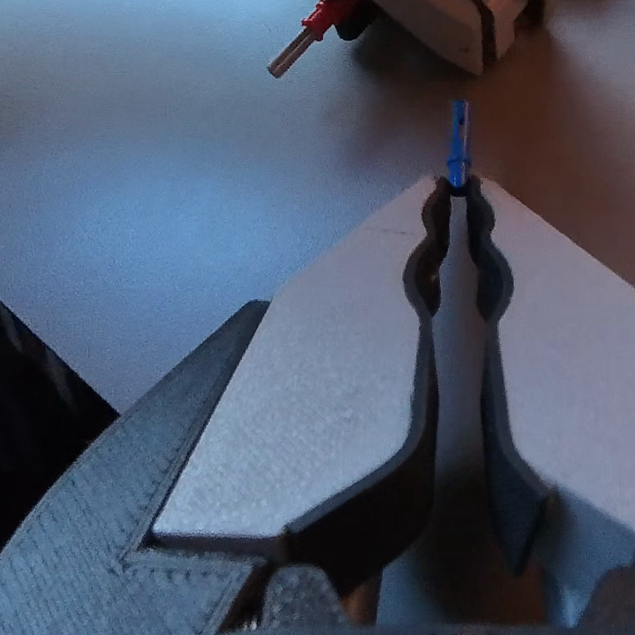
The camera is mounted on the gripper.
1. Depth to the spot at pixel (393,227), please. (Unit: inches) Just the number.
4
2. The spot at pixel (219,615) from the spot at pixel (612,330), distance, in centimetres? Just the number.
6
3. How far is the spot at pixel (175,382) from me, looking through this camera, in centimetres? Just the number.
9
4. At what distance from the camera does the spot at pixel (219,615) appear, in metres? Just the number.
0.06
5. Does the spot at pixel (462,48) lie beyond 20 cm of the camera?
no
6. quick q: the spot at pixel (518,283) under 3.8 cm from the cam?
no
